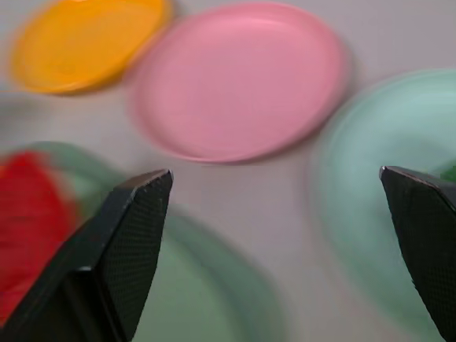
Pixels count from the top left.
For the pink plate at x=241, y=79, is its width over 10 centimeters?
yes

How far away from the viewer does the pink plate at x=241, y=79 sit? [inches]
11.7

